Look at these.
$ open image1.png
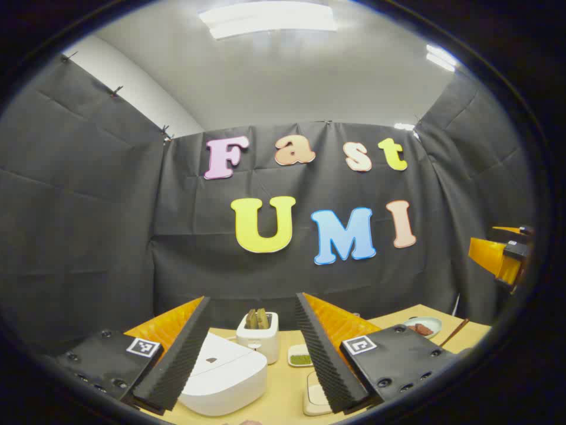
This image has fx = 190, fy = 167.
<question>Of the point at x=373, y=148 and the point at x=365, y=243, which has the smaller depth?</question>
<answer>the point at x=365, y=243</answer>
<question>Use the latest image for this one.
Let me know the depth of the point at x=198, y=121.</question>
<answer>2791 mm</answer>
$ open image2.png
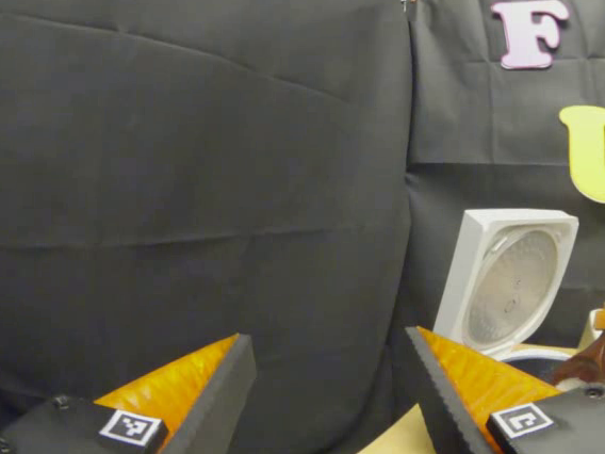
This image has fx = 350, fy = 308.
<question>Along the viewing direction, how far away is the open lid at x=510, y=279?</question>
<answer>441 mm</answer>
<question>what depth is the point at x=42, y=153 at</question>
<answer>416 mm</answer>
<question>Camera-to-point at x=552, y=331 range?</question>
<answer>817 mm</answer>
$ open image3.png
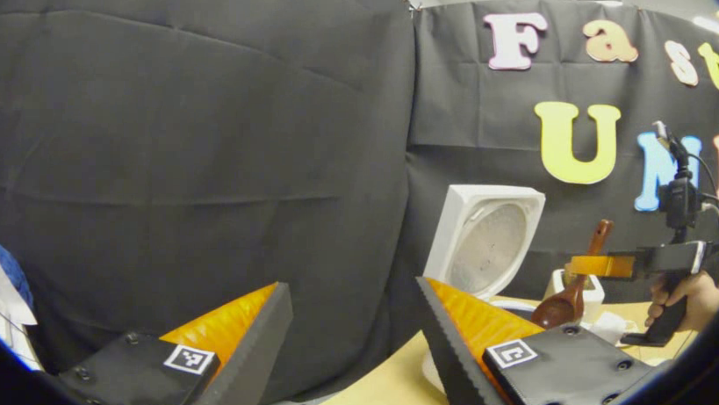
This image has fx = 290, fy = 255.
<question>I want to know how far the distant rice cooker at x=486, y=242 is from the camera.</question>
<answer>484 mm</answer>
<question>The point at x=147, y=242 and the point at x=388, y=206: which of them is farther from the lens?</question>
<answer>the point at x=388, y=206</answer>
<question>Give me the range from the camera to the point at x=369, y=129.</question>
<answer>995 mm</answer>
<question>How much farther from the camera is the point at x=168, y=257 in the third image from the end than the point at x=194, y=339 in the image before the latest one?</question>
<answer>280 mm</answer>
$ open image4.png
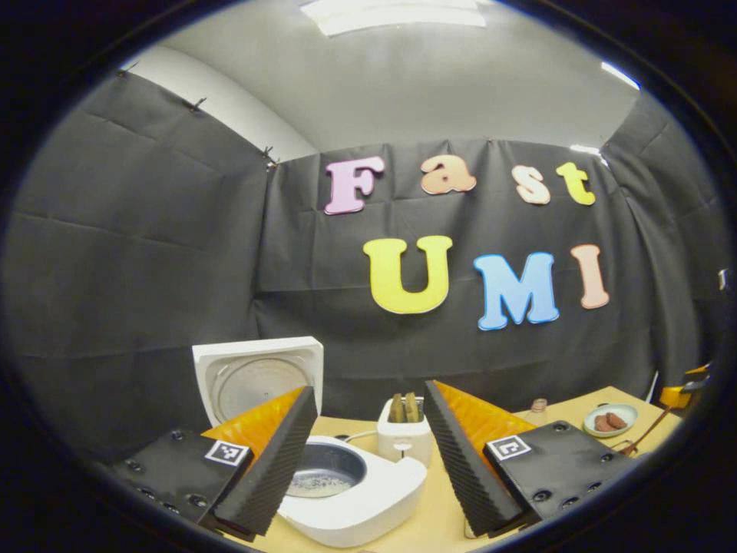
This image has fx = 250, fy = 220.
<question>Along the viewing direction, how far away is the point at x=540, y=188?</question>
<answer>865 mm</answer>
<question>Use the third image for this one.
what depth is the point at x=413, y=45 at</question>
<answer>1170 mm</answer>
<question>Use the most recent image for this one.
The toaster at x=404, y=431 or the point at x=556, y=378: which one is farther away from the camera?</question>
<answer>the point at x=556, y=378</answer>
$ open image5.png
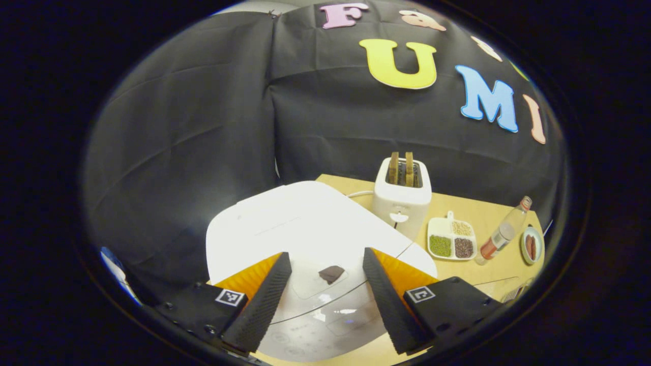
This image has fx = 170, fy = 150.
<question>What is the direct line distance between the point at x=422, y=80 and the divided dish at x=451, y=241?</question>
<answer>678 mm</answer>
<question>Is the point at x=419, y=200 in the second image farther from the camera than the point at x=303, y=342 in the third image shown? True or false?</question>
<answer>true</answer>
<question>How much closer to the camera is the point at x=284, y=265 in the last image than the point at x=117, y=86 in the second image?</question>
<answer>349 mm</answer>
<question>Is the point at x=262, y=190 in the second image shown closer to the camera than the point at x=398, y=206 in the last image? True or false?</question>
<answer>false</answer>
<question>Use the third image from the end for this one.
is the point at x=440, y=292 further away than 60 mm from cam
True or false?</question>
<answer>true</answer>
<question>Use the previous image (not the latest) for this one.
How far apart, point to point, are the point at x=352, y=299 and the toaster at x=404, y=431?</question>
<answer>632 mm</answer>
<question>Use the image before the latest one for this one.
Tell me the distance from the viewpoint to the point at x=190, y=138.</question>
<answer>703 mm</answer>
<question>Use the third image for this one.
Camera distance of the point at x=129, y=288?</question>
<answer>433 mm</answer>
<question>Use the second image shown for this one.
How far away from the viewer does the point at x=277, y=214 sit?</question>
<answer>798 mm</answer>
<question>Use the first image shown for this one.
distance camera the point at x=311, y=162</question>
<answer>1119 mm</answer>
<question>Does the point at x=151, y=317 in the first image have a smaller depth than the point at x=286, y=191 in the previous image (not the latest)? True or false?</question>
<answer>true</answer>
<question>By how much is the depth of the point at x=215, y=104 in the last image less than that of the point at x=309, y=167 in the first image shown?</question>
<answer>568 mm</answer>
